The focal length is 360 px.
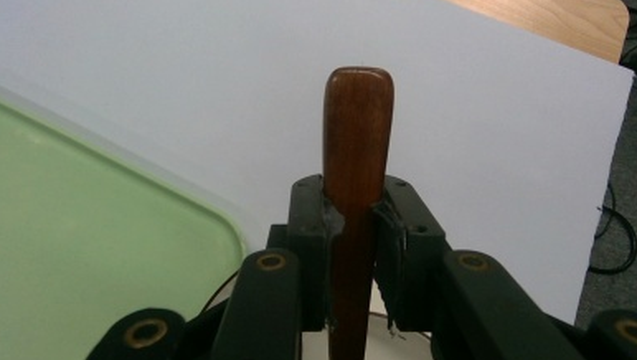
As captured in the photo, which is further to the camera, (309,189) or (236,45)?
(236,45)

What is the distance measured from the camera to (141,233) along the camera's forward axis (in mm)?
232

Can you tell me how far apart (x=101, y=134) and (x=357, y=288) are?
23.8 cm

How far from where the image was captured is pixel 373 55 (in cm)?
28.4

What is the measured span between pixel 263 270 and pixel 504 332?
42mm

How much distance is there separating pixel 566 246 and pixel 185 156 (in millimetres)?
270

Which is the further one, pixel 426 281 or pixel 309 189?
pixel 309 189

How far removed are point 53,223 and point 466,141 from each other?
28.9 cm

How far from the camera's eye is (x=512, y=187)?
0.832 ft

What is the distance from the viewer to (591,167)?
10.26 inches

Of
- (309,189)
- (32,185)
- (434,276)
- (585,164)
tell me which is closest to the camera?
(434,276)

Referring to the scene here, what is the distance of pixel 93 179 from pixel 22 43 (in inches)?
5.32

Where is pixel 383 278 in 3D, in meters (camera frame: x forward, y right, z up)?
(0.087, 0.016, -0.024)

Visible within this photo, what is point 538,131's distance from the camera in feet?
0.88

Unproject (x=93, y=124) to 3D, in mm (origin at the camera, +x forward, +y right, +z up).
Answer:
(258, -163, 40)

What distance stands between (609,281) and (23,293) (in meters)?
1.18

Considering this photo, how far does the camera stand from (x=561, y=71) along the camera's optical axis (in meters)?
0.28

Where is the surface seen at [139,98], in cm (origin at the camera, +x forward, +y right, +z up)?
(26.6, -13.3, 6.1)

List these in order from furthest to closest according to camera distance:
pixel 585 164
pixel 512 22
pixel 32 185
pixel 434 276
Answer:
pixel 512 22 → pixel 585 164 → pixel 32 185 → pixel 434 276

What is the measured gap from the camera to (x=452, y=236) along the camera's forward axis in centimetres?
24.1

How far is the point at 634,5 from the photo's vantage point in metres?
1.13

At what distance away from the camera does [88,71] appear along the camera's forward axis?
0.892ft

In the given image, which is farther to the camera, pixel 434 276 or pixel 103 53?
pixel 103 53
